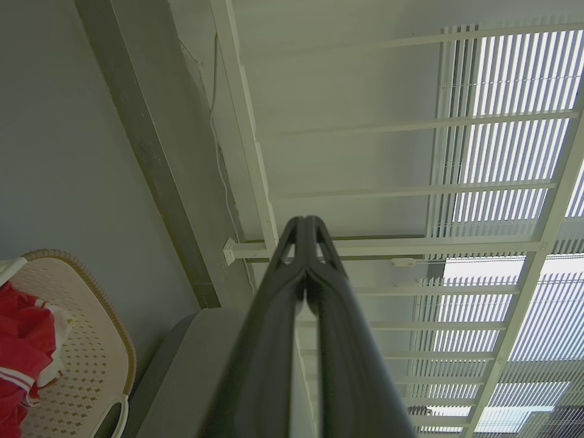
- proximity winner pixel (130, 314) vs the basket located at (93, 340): The basket located at (93, 340)
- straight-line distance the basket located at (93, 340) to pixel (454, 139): 96.3 cm
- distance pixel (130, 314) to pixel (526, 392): 184.1 cm
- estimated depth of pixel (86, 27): 54.4 cm
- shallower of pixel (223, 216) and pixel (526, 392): Pixel (223, 216)
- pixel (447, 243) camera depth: 91.5 cm
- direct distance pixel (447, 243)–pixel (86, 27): 105.0 cm
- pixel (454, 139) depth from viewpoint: 84.0 cm
